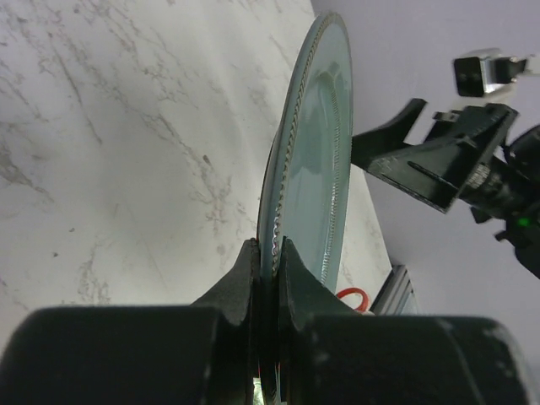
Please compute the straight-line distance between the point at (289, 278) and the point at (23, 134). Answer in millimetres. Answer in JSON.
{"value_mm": 264}

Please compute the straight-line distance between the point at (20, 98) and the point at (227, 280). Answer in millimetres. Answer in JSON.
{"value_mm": 265}

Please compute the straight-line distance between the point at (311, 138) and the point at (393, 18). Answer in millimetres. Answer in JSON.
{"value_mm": 581}

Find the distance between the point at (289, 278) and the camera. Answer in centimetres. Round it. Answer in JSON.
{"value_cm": 9}

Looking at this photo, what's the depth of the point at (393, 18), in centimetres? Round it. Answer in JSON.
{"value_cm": 64}

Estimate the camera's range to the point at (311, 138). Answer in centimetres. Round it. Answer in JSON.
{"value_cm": 20}

